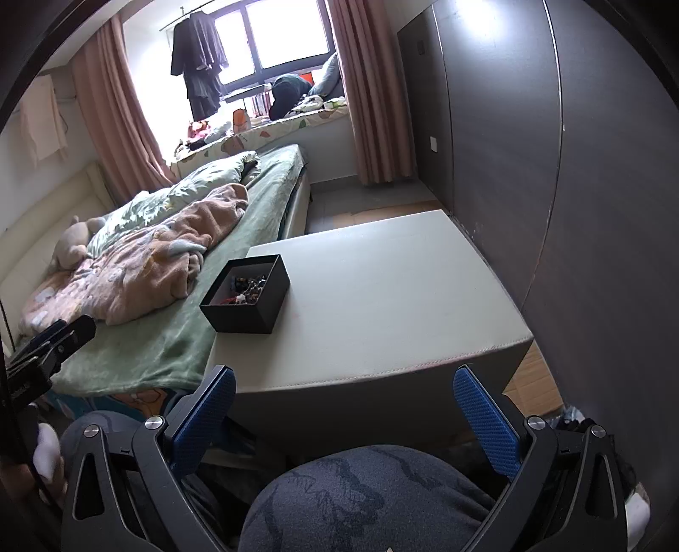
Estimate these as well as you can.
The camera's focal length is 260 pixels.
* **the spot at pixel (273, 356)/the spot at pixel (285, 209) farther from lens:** The spot at pixel (285, 209).
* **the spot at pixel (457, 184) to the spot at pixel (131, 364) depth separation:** 795 mm.
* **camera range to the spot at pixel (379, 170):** 1696 mm.
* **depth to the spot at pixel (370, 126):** 1463 mm.
